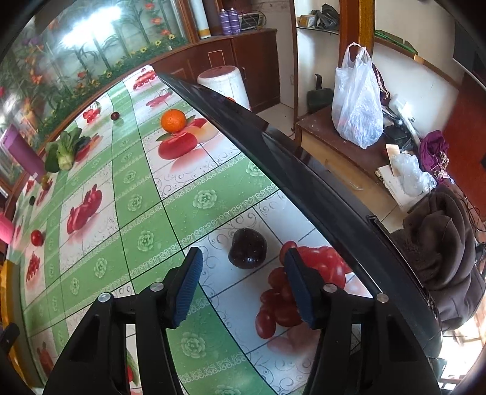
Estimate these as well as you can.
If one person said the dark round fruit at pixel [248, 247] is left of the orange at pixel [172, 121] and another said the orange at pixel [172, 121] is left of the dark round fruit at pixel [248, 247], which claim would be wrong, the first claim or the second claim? the first claim
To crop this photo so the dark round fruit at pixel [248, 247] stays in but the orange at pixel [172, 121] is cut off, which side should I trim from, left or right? left
